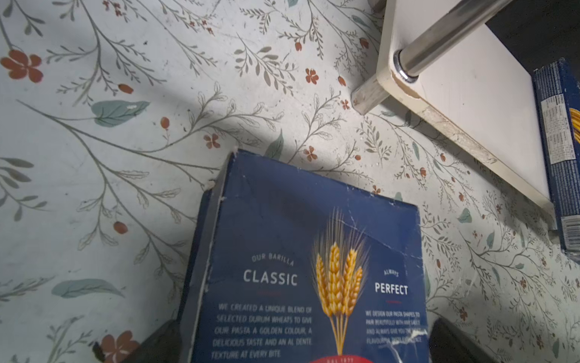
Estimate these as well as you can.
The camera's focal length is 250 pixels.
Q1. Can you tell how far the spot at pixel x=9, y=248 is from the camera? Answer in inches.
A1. Around 5.5 in.

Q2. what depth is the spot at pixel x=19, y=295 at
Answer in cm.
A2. Looks like 13.6 cm.

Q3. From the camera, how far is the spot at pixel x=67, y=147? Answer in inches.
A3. I'd estimate 6.3 in.

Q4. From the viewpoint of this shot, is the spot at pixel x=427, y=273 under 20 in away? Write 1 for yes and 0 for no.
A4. 1

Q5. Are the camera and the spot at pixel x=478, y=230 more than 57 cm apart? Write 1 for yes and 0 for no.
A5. 0

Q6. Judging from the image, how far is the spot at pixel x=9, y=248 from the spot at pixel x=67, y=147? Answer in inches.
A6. It's about 2.2 in.

